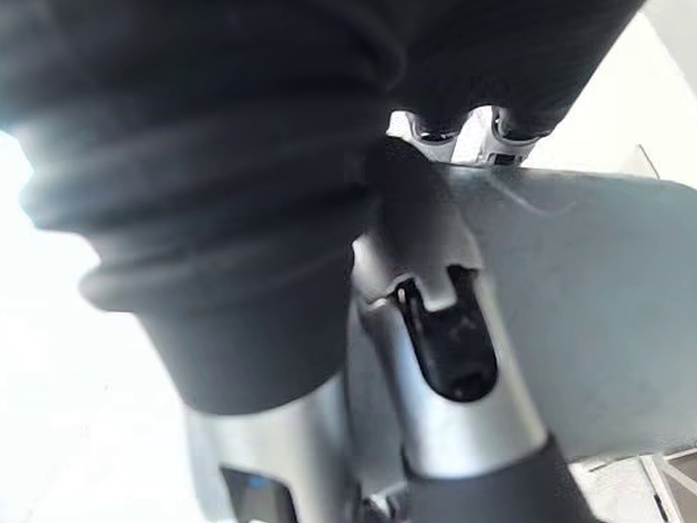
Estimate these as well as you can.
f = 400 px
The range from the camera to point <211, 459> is 6.7 cm.
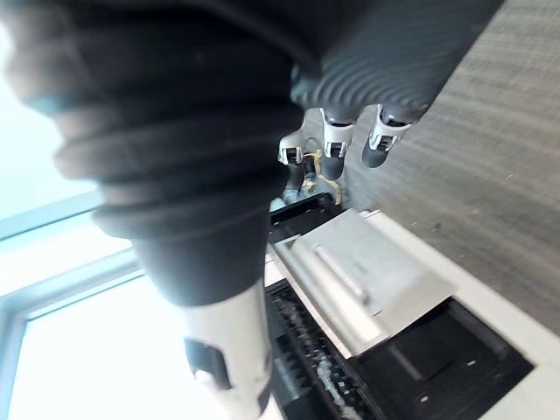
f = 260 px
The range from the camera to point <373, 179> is 98.6 cm.
